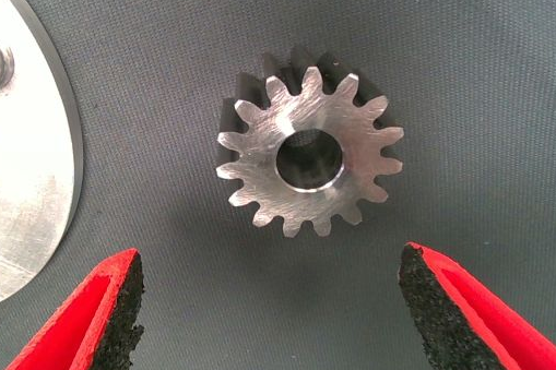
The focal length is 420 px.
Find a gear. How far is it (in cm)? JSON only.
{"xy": [308, 181], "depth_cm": 10.1}
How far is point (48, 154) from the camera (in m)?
0.115
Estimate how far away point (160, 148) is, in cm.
12.1
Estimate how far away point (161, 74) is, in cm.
11.2
